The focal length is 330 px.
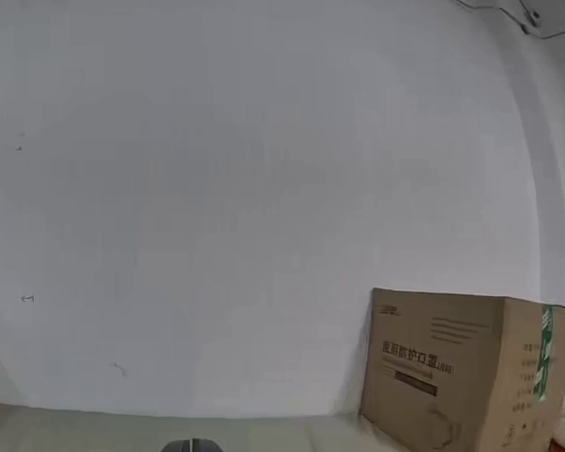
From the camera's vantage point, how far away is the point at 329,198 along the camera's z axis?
1265 millimetres

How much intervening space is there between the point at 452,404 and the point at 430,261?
711mm

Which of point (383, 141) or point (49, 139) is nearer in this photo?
point (49, 139)

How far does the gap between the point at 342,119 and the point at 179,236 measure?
32.19 inches

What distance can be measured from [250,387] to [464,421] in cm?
71.5

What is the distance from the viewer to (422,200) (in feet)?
4.658

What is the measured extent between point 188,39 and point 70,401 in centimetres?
146.1

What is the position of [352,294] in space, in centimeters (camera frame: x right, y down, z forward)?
(27.2, 24.8, 123.8)

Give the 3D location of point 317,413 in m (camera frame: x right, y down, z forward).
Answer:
(0.166, 0.692, 1.116)

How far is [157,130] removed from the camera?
109.2 centimetres

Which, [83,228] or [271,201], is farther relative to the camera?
[271,201]

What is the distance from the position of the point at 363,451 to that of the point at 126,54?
1613 mm

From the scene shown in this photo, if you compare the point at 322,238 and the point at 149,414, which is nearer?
the point at 149,414

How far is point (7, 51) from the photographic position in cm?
94.9

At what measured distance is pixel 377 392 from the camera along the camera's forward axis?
110.6cm

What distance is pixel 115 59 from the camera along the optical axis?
1090 mm

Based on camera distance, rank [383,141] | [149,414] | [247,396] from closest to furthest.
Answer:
[149,414], [247,396], [383,141]

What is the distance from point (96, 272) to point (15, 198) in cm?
41.4

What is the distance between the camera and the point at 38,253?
88.0 centimetres

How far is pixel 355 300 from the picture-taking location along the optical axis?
4.063 feet

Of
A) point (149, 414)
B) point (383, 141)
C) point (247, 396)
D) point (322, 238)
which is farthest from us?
point (383, 141)

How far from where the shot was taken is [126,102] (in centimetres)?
107.3

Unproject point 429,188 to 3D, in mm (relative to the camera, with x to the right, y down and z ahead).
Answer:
(672, -194, 1445)
